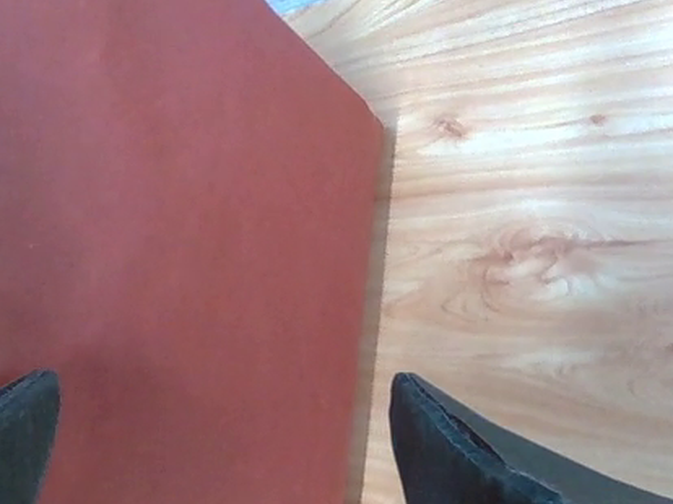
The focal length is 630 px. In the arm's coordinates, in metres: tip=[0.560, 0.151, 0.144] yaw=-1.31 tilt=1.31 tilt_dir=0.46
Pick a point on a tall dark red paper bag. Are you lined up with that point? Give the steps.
Tall dark red paper bag: pixel (34, 142)
Where the gripper would land if lowered vertically: (423, 451)
Gap right in the picture: about -0.019 m
Gap up in the picture: about 0.051 m
Picture right, in the arm's axes = (cos(yaw), sin(yaw)) = (cos(-1.31), sin(-1.31)) = (0.258, -0.966)
Picture up, in the arm's axes = (-sin(yaw), cos(yaw)) = (0.966, 0.258)
Move = gap right * picture right + gap up * picture up = -0.019 * (0.258, -0.966) + 0.051 * (0.966, 0.258) = (0.044, 0.032) m
Goal = tip + move = (0.560, 0.151) + (0.044, 0.032) = (0.604, 0.183) m
Distance to move = sqrt(0.044^2 + 0.032^2) = 0.054 m
Lined up (within 0.02 m)? 0.054 >= 0.02, so no
